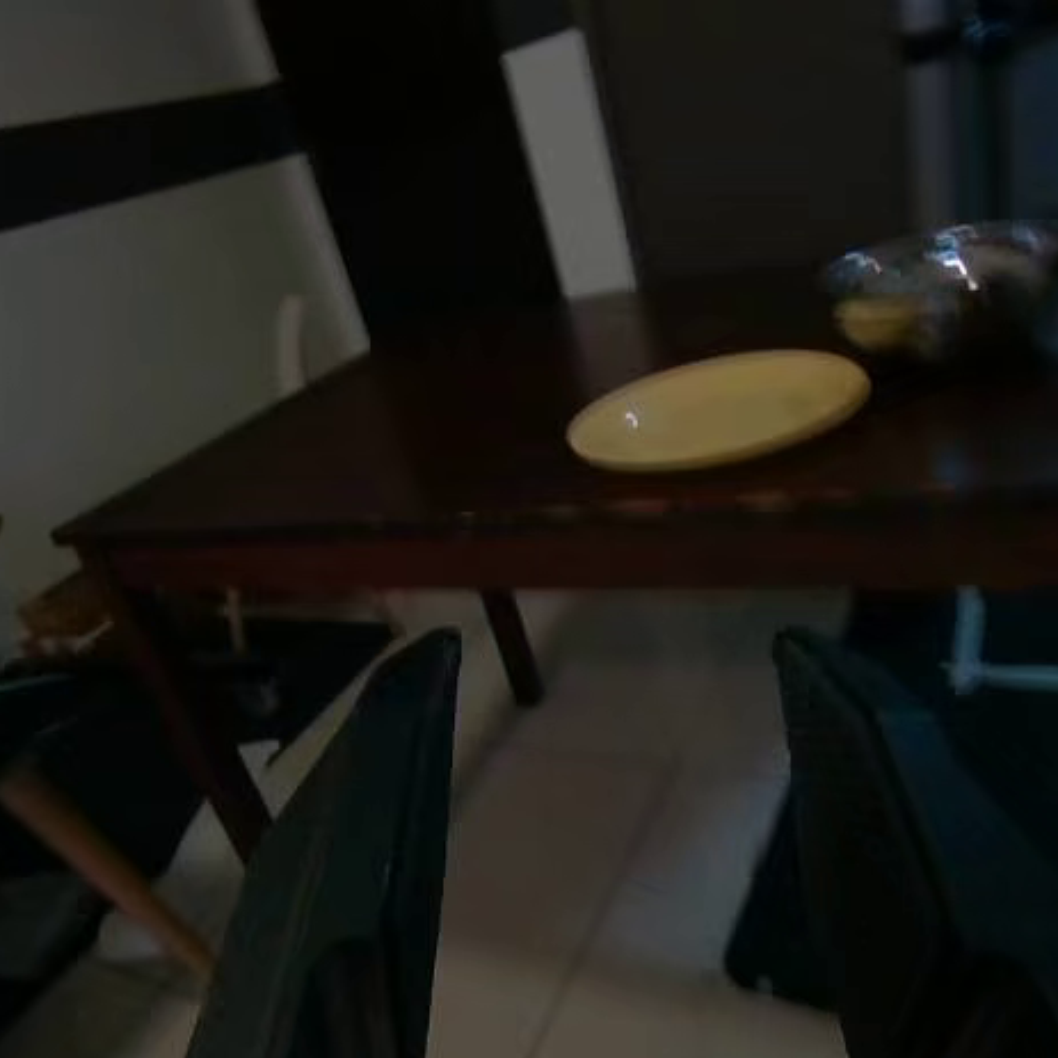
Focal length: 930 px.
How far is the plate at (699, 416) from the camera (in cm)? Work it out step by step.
Actual size ≈ 19.6 cm
Endpoints: (574, 450), (864, 373)
Size in the image = √((864 − 574)² + (450 − 373)²) = 300 px
Distance from the camera = focal length × actual size ÷ size in the image = 930 × 19.6 ÷ 300 = 60.8 cm
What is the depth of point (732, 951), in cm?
98.0
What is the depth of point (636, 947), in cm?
102.6
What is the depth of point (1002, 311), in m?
0.574
